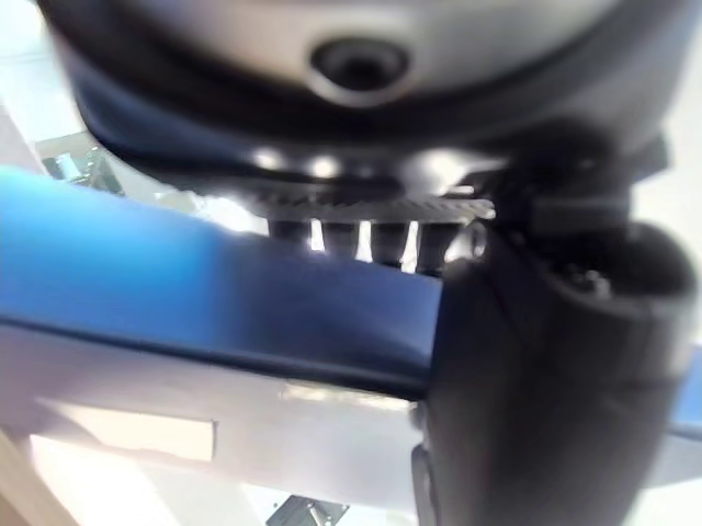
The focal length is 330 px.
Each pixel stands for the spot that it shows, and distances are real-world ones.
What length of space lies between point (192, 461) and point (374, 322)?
0.084 metres

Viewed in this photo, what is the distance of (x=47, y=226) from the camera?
78 mm

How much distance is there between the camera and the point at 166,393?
0.269 ft

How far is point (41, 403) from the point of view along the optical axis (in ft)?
0.294

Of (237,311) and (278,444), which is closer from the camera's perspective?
(237,311)

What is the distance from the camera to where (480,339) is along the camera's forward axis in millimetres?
55

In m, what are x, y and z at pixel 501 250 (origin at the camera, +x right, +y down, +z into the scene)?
(0.022, -0.005, 0.052)

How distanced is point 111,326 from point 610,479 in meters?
0.093

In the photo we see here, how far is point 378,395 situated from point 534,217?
5.0 cm

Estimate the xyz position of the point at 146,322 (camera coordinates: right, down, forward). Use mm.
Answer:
(-48, 9, 71)

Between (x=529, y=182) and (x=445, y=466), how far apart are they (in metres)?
0.057

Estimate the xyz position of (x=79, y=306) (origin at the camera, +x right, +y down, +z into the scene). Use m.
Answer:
(-0.062, 0.005, 0.070)

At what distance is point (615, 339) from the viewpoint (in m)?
0.041

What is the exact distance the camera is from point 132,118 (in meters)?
0.050

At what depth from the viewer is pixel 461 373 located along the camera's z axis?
0.061 meters

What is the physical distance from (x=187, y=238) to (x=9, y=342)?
4.2cm

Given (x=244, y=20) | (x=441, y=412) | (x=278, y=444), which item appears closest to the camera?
(x=244, y=20)

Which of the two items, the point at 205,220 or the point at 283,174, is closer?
the point at 283,174

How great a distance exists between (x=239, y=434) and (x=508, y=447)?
7.6 centimetres

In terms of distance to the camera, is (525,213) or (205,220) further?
(205,220)

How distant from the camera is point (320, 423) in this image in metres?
0.089

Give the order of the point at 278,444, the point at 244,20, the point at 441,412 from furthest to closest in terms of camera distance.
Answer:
1. the point at 278,444
2. the point at 441,412
3. the point at 244,20

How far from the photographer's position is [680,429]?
4.17 inches
